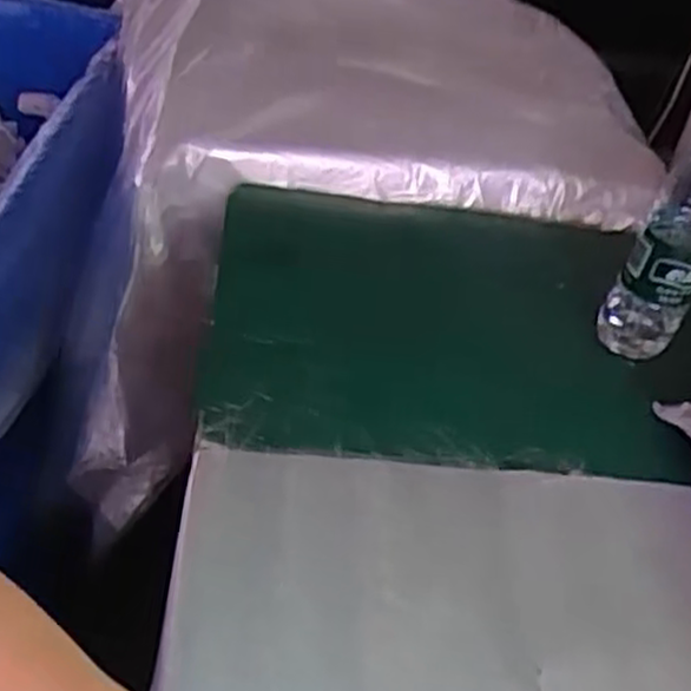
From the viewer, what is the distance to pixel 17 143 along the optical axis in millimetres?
1155

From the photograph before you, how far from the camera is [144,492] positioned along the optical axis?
100.8 cm

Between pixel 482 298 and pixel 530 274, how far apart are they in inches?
2.31

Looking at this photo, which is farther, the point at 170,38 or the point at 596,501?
the point at 170,38

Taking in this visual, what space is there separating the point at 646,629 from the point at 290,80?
2.373 feet

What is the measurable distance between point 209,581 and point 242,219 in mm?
467

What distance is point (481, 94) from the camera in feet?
3.693

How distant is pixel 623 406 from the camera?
78.6 cm

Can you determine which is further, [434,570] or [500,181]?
[500,181]

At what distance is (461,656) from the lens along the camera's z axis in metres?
0.553

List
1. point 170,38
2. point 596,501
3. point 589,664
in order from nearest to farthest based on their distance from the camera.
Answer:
point 589,664
point 596,501
point 170,38

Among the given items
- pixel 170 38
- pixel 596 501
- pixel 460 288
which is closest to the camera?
pixel 596 501

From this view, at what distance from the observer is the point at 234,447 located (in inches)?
26.31

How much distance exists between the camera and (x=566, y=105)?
1.116m

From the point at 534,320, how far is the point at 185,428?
1.327ft

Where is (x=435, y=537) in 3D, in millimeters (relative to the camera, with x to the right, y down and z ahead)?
(62, 134, 615)

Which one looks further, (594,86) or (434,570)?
(594,86)

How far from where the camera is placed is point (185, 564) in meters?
0.580

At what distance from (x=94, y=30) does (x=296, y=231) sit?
1.514ft

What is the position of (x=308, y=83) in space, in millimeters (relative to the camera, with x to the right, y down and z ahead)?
(-45, -294, 1043)

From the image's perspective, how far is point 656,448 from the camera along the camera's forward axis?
29.11 inches

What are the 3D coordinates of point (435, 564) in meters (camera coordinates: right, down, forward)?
(0.061, 0.150, 0.600)

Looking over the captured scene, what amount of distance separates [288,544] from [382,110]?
617 mm
